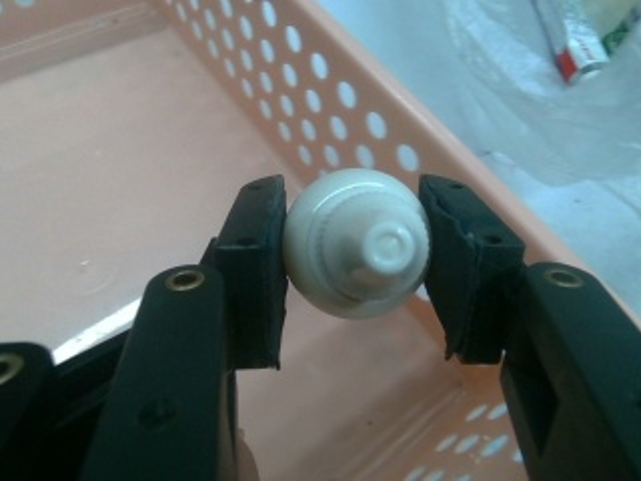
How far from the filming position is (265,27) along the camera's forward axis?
0.525 ft

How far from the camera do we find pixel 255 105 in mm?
201

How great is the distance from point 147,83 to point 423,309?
17.5 centimetres

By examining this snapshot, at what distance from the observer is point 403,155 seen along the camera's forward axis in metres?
0.133

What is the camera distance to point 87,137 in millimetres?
204

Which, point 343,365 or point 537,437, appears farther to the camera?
point 343,365

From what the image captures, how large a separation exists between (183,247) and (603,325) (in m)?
0.159

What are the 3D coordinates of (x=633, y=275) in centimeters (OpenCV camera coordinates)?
(14.9, 1.7, 20.2)

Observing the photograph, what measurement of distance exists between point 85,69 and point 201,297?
20.6 centimetres

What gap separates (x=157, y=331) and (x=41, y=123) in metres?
0.193

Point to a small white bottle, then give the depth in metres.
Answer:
(359, 241), 0.082 metres

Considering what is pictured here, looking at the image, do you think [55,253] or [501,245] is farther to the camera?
[55,253]

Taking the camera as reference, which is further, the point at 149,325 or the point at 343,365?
the point at 343,365

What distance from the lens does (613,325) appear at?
60 millimetres

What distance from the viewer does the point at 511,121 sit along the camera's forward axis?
237 millimetres

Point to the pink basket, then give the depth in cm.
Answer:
(27,191), 18.9 cm

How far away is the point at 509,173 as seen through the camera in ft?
0.727

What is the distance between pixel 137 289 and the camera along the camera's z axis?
0.176 m

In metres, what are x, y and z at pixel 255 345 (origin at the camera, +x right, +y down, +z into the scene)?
(-0.012, 0.020, 0.081)
